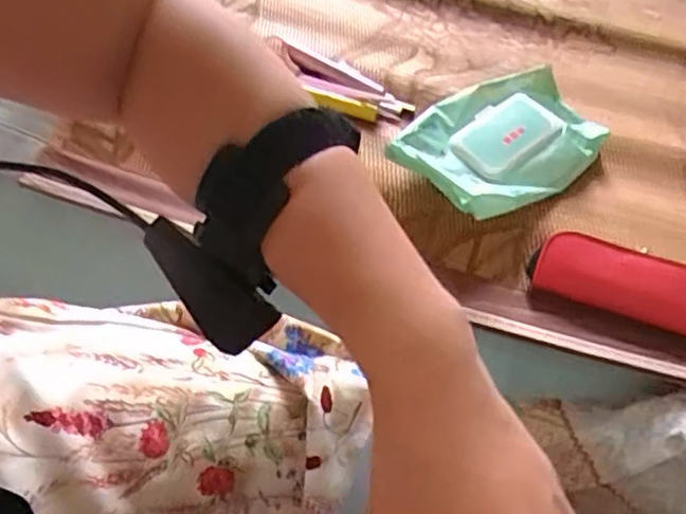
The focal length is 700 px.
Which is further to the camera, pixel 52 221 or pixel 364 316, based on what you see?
pixel 52 221

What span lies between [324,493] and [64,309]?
0.802 ft

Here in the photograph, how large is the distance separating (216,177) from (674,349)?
42.5 centimetres

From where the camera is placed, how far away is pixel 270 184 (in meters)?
0.291

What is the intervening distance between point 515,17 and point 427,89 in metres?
0.180

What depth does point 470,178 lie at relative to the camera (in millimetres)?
631

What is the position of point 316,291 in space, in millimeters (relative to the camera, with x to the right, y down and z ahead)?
(-11, 14, 283)

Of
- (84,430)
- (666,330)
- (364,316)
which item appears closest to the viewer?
(364,316)

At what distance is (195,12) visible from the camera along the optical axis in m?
0.290

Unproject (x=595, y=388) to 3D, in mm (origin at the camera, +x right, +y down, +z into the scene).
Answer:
(212, 110, 583)

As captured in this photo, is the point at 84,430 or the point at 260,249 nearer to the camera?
the point at 260,249

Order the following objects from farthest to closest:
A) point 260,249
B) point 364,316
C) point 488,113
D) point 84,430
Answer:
point 488,113 → point 84,430 → point 260,249 → point 364,316

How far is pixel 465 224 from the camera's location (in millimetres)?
628

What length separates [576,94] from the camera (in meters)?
0.733

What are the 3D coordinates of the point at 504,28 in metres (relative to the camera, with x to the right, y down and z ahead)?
(0.190, -0.269, 0.817)

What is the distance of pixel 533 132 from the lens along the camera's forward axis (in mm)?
644

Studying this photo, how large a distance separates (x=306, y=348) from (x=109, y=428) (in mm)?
158

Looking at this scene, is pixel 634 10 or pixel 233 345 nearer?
pixel 233 345

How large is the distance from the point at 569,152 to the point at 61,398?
18.70 inches

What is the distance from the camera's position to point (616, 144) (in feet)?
2.244

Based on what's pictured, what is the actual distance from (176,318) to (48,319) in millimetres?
98

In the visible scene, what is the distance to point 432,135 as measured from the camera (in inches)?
25.68

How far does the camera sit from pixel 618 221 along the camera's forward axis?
62.0 centimetres
